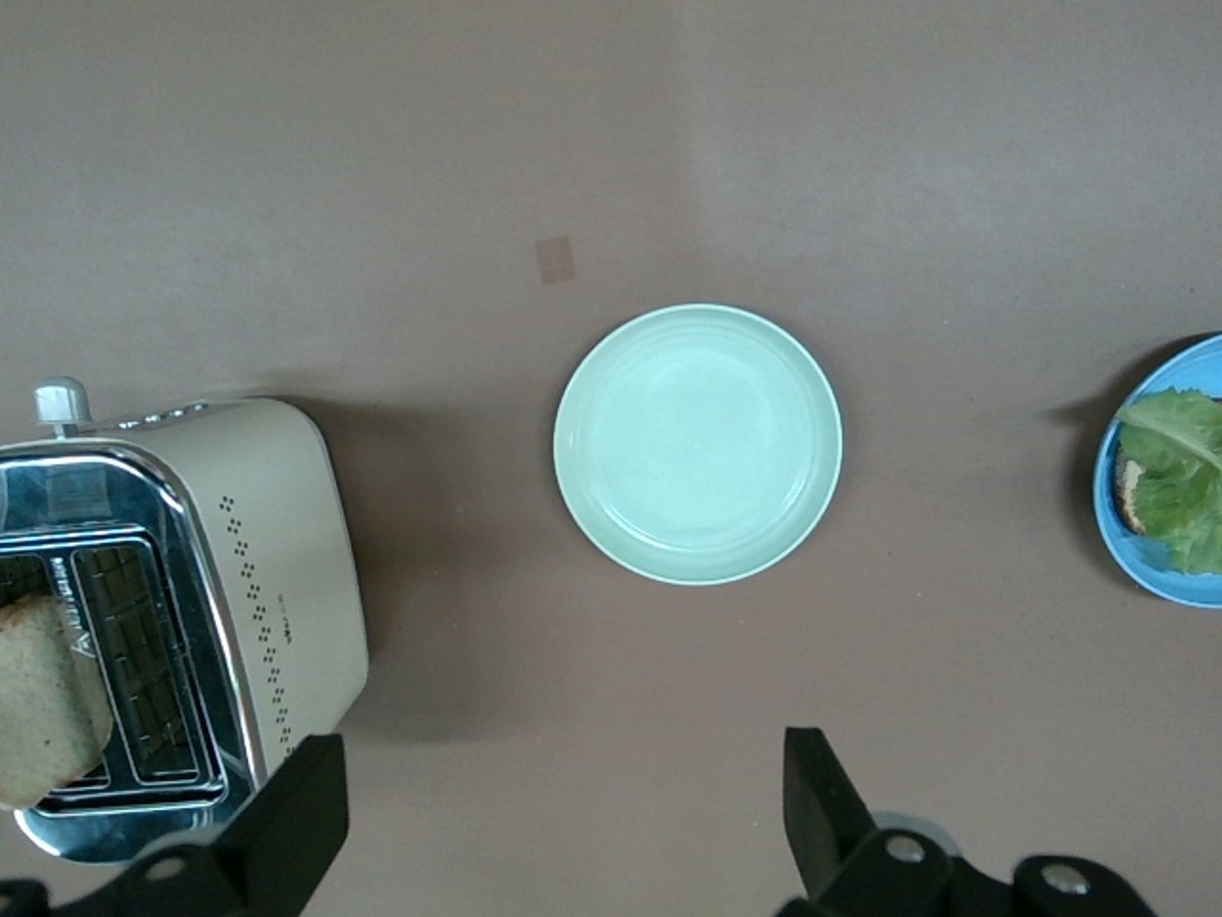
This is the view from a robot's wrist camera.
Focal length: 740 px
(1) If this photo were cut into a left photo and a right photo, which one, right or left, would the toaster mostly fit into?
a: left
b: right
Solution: a
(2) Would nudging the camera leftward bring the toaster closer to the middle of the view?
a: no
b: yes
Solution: b
